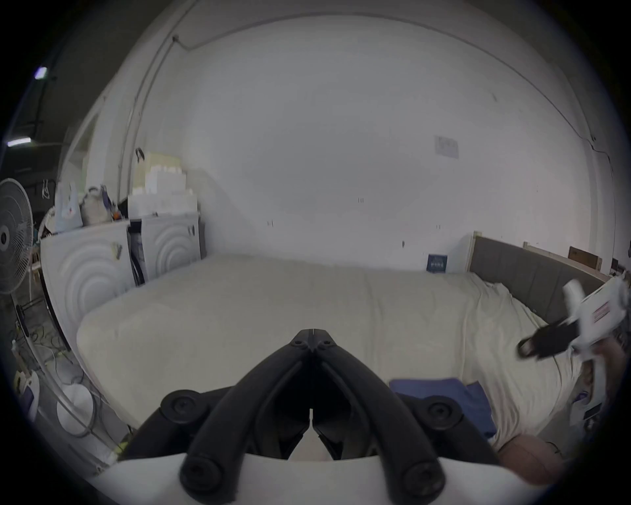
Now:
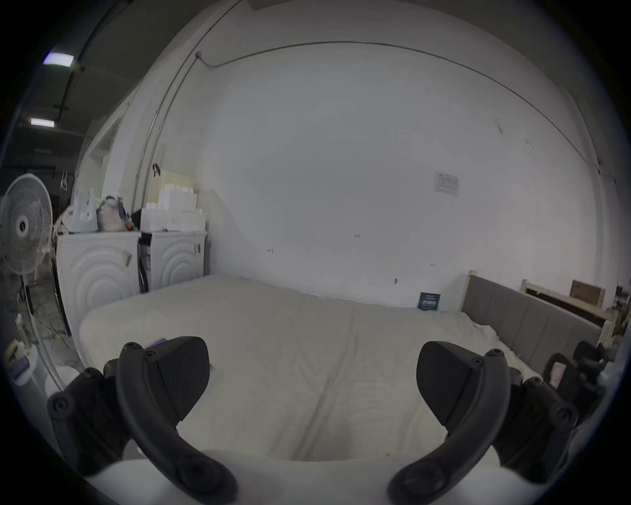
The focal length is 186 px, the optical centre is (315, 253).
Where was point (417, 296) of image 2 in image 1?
[425, 259]
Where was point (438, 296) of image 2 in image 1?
[445, 258]
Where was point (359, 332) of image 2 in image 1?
[379, 296]
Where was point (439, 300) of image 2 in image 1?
[446, 261]
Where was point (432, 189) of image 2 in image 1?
[432, 151]
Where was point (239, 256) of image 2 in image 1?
[237, 234]
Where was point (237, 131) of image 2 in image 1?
[223, 105]
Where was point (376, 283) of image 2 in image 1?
[383, 248]
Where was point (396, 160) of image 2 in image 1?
[394, 123]
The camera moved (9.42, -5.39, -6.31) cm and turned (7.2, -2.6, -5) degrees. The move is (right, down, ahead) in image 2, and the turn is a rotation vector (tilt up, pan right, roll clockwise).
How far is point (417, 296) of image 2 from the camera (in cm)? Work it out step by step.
Same point in image 1: (425, 259)
Lens distortion: too large to triangulate
Estimated depth ≈ 124.5 cm
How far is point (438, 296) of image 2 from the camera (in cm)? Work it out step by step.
Same point in image 1: (445, 258)
Lens distortion: too large to triangulate
Estimated depth ≈ 121.1 cm
